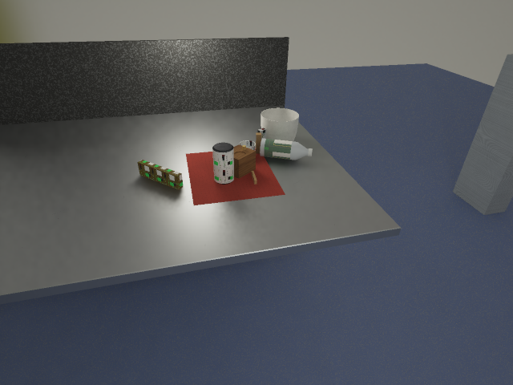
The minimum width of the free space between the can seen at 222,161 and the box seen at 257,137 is 7.4 in.
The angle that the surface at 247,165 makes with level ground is 90°.
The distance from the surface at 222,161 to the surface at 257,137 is 10.1 in.
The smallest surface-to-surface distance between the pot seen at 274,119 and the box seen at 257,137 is 1.7 in.
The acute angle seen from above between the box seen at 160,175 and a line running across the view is 31°.
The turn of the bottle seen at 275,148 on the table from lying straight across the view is 12°.
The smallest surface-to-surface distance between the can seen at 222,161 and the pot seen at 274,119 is 10.1 in.
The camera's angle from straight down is 57°.
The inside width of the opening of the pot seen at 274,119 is 5.8 in.
